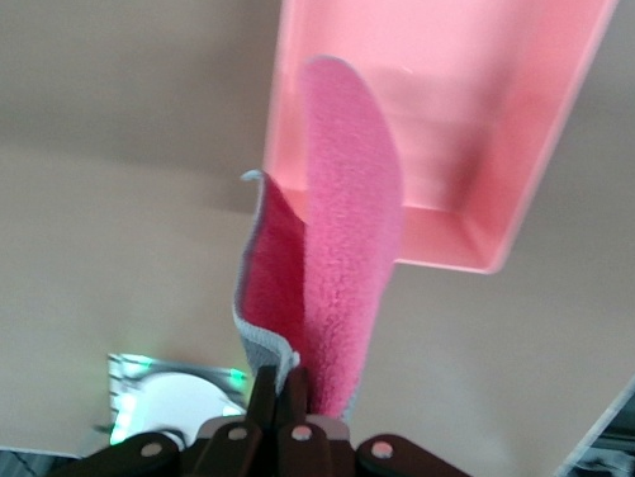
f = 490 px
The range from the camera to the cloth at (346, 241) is 170 millimetres.
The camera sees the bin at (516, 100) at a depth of 476 millimetres.
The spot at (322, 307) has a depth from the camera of 165 millimetres.
